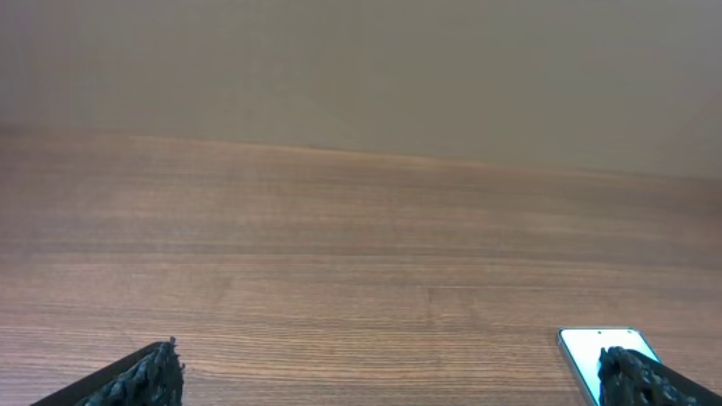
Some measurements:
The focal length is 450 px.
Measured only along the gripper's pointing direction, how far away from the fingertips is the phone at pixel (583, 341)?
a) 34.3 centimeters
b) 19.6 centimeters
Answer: b
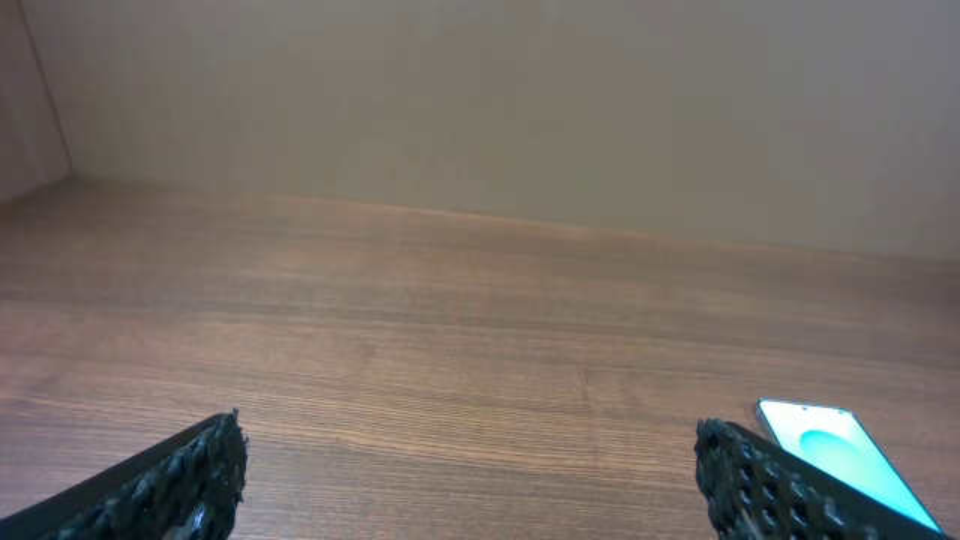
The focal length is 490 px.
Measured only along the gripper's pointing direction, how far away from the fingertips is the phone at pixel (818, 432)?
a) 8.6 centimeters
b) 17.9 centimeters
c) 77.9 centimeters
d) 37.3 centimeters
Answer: b
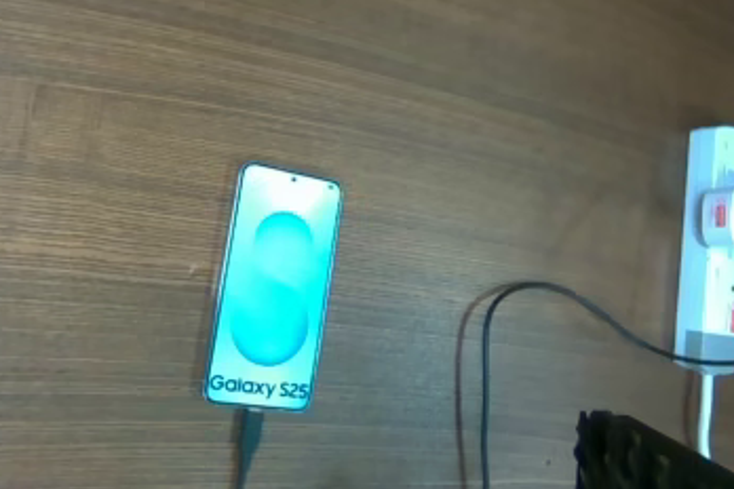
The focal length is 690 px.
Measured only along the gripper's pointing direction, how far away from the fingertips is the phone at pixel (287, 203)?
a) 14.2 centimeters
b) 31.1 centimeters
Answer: b
